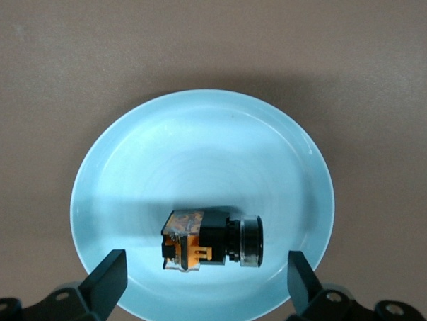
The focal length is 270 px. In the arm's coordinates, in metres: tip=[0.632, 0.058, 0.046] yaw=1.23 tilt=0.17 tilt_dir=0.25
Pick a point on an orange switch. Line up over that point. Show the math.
Orange switch: at (211, 241)
Going straight down, the gripper lands at: (206, 253)
Gap right in the picture ≈ 0.004 m
Gap up in the picture ≈ 0.008 m
Picture right, in the arm's axes = (cos(yaw), sin(yaw)) = (cos(1.23), sin(1.23)) = (0.334, 0.942)
Picture up, in the arm's axes = (-sin(yaw), cos(yaw)) = (-0.942, 0.334)
Move = gap right * picture right + gap up * picture up = 0.004 * (0.334, 0.942) + 0.008 * (-0.942, 0.334) = (-0.006, 0.006) m
New position = tip + move = (0.632, 0.058) + (-0.006, 0.006) = (0.626, 0.064) m
Distance to move = sqrt((-0.006)^2 + 0.006^2) = 0.008 m
Lined up before the move (within 0.02 m)? 0.008 < 0.02, so yes
